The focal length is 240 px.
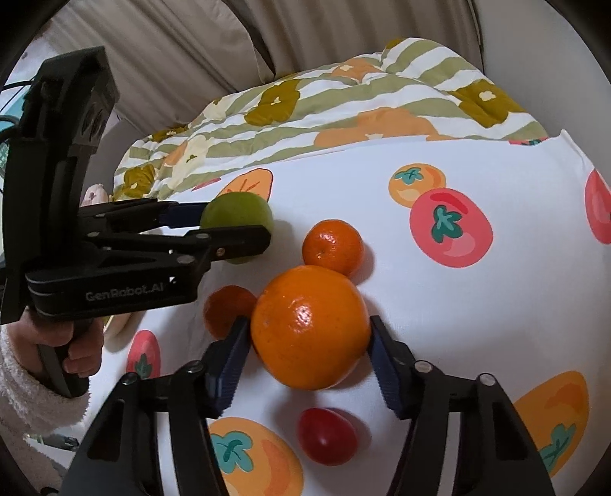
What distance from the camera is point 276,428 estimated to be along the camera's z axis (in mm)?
117

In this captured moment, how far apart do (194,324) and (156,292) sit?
4.58 inches

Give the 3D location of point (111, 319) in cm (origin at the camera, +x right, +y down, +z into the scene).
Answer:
(-21.2, 6.4, 18.4)

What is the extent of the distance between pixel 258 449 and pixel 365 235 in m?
0.16

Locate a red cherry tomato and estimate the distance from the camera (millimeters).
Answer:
[327, 435], 86 millimeters

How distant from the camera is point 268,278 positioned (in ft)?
0.56

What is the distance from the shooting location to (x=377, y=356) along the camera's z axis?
9.1 cm

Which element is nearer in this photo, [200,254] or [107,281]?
[107,281]

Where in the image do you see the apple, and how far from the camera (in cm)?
[237,214], 14.1 cm

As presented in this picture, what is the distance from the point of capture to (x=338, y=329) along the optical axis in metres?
0.09

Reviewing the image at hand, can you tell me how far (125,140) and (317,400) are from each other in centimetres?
175.1

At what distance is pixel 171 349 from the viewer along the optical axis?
0.18 metres

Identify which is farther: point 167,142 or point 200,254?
point 167,142

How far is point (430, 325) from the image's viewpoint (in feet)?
0.37

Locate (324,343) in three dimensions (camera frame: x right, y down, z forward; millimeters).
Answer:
(8, 33, 88)

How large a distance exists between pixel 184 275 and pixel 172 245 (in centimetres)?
2.3

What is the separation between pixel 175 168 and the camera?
836mm

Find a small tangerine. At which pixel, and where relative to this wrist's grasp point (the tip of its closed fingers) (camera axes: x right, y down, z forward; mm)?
(333,247), offset (14, -44, -3)

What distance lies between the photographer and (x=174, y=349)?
6.94 inches

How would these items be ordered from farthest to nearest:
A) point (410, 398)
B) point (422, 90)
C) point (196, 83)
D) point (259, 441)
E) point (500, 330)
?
point (196, 83) → point (422, 90) → point (259, 441) → point (500, 330) → point (410, 398)
